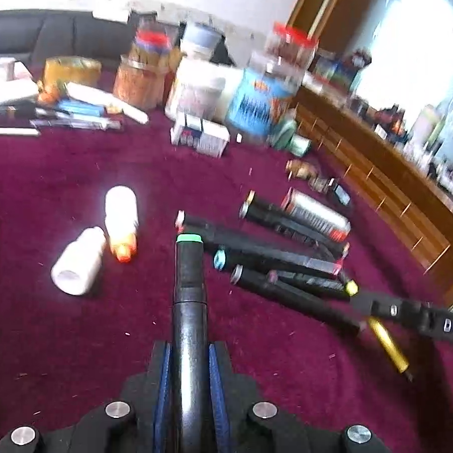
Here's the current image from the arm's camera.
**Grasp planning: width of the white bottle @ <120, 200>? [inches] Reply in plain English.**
Maybe 1.1 in.

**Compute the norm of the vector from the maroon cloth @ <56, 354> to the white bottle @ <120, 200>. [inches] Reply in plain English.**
Just about 5.5 in.

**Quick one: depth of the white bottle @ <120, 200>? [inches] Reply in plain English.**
10.1 in or so.

